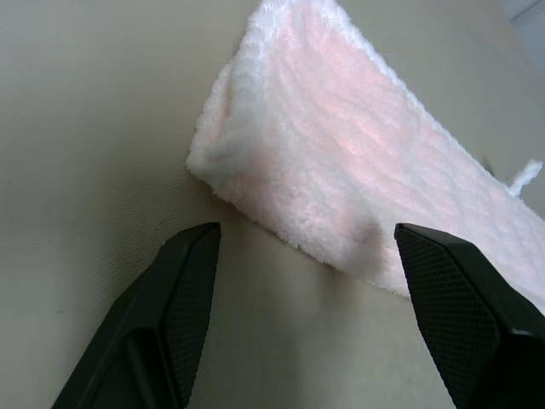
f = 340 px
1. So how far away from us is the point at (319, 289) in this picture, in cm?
12.6 cm.
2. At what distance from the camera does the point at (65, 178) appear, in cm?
9.3 cm.
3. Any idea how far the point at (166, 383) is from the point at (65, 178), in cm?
6.4 cm.
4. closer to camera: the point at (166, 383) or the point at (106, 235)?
The point at (166, 383).
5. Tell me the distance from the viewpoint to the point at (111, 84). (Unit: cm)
10.9 cm.
